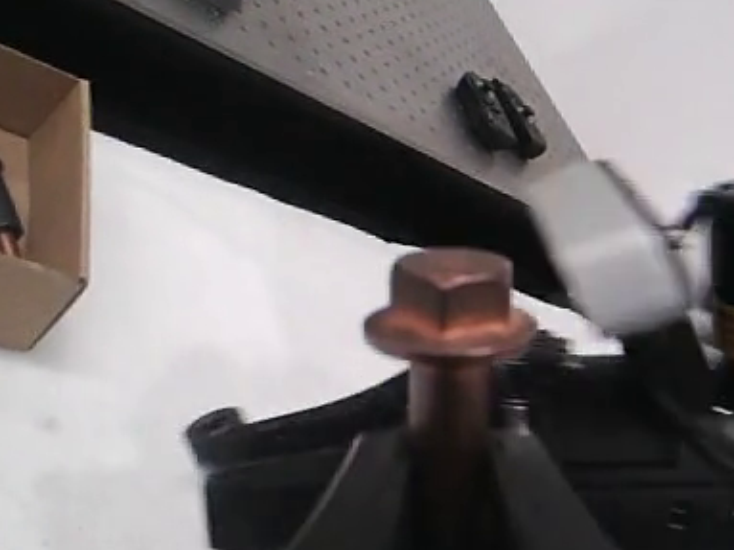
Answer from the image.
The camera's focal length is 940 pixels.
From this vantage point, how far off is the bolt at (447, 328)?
Somewhere near 107 mm.
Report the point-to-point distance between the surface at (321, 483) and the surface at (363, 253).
Estimated: 451 mm.
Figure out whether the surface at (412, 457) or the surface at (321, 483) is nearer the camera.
The surface at (412, 457) sits closer.
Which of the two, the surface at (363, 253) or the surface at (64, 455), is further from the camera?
The surface at (363, 253) is deeper.
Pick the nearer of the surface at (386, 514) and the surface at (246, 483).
Should be the surface at (386, 514).
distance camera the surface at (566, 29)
Looks like 1181 mm.
